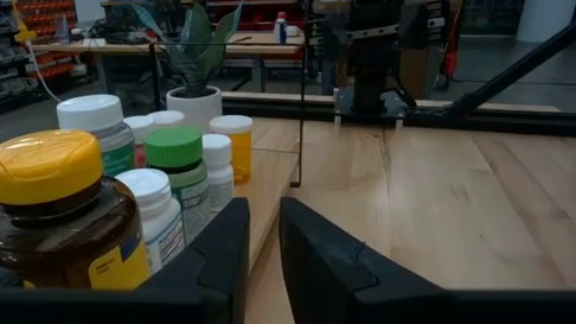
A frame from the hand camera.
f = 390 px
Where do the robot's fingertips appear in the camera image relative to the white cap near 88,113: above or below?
below

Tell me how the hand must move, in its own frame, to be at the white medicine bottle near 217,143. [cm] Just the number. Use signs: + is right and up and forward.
[-2.6, -4.7, 20.6]

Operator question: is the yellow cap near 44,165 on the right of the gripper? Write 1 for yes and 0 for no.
0

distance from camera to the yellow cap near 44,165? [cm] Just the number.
15.0

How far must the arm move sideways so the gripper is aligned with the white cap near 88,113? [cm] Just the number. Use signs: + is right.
-12.6

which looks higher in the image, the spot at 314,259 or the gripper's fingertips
the gripper's fingertips

